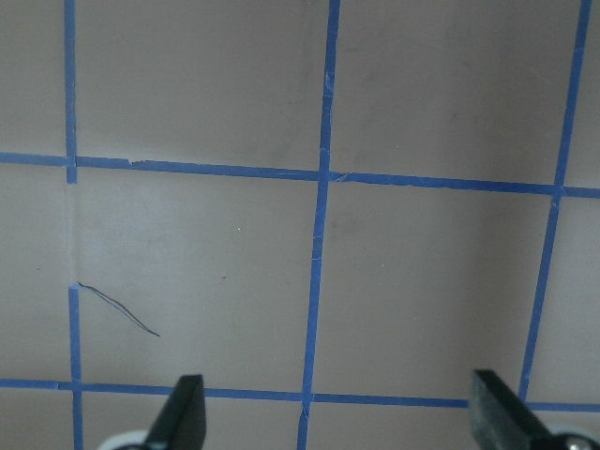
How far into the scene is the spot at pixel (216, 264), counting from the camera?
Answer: 446 mm
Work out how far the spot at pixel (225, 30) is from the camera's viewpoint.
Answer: 406 mm
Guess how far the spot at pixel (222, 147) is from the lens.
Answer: 425 mm
